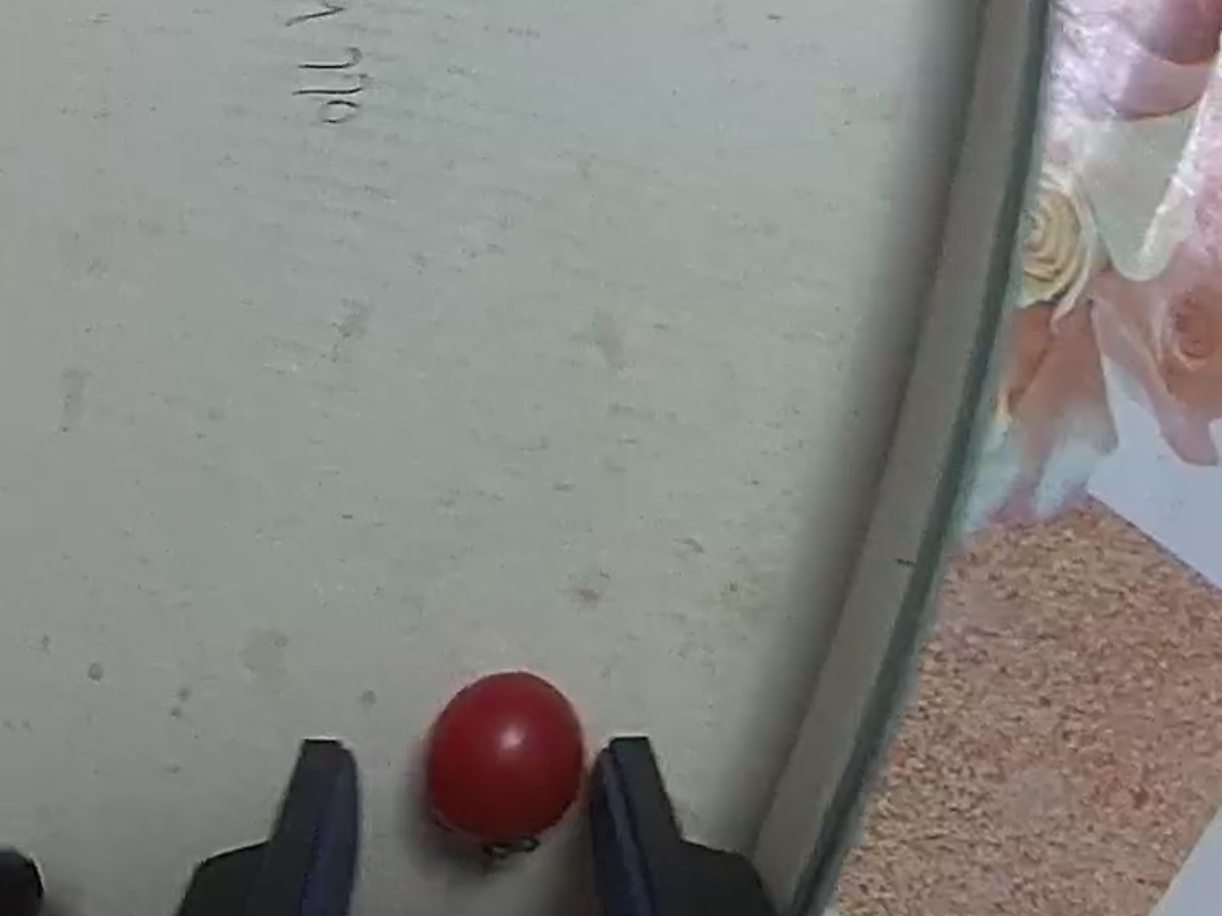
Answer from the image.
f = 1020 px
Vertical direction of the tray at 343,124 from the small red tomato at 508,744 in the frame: up
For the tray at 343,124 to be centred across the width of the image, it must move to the right.
